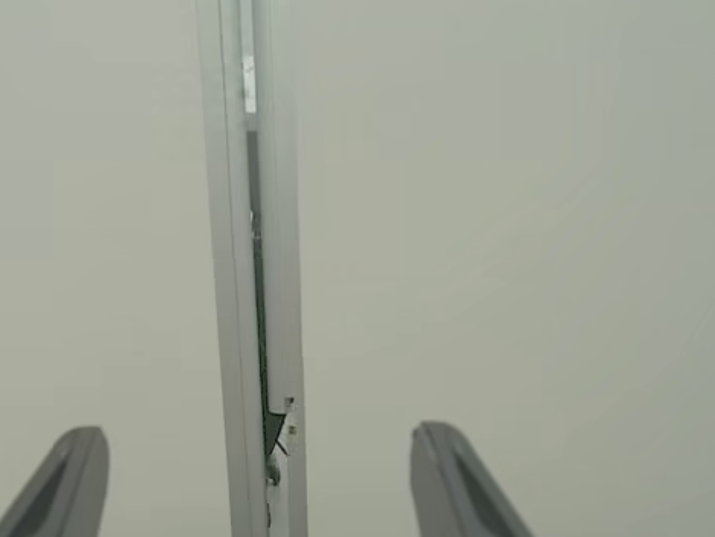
Q1. Would you say the point at (173, 292) sits under 400 mm away from the camera? Answer yes or no.
A1. No

Q2. From the camera, how far is the point at (19, 130) (mm)?
A2. 650

Q3. Could you check if the point at (659, 329) is closer to the camera than 1000 mm? Answer yes or no.
A3. Yes

Q4. Check whether the distance from the camera to the point at (0, 331) exceeds 1400 mm. Answer yes or no.
A4. No

Q5. What distance separates the point at (179, 522) from the camera (mm)?
A5. 662

Q6. Taking depth into account, what's the distance between the point at (0, 331) and the point at (19, 130) (mm)?
A6. 178

Q7. Please report the distance between the lens and the point at (642, 470). (in mm)
A7. 678

